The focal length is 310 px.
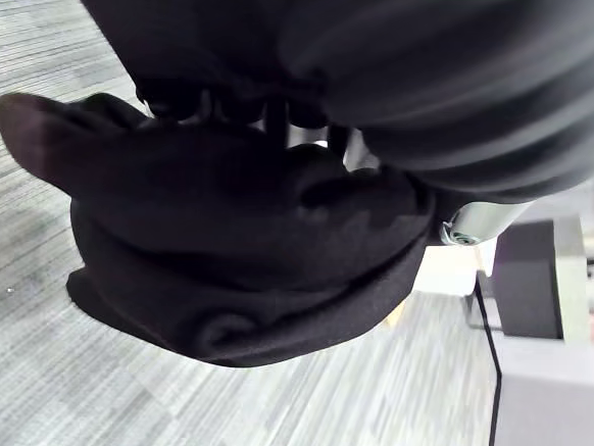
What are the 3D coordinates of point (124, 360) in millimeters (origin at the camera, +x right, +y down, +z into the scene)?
(-317, 254, 580)

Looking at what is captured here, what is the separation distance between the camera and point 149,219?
8.8 cm

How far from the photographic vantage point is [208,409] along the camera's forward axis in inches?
27.44

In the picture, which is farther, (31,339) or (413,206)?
(31,339)

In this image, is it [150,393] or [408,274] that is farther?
[150,393]

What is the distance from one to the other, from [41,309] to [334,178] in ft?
1.988

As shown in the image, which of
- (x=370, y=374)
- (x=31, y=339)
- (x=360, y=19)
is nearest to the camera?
(x=360, y=19)

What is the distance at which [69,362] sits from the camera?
1.717 feet

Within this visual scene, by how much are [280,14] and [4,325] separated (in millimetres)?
626

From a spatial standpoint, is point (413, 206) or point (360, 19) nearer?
point (360, 19)

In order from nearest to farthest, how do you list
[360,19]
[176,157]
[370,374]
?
[360,19], [176,157], [370,374]

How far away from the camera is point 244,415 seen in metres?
0.770

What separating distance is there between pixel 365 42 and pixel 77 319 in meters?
0.648

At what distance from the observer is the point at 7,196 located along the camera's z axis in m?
0.492

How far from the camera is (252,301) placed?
0.289 feet

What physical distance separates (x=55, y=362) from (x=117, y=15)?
2.053 ft

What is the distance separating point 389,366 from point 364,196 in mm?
1556

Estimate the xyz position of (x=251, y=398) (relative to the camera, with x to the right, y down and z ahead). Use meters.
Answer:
(-0.117, 0.456, 0.793)

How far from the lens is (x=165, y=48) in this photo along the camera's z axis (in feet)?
0.233

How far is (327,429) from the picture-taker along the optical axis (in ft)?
3.330

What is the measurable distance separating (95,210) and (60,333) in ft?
1.858

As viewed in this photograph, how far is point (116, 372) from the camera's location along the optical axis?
0.569 metres

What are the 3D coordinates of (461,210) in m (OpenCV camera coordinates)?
(0.048, -0.004, 0.087)
